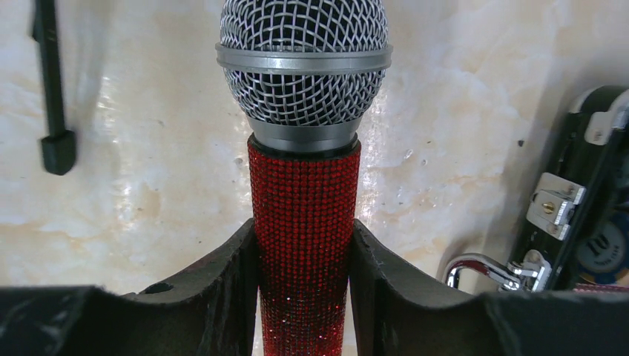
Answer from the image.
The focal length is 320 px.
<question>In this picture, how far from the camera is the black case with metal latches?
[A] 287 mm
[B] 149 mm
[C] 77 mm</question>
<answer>B</answer>
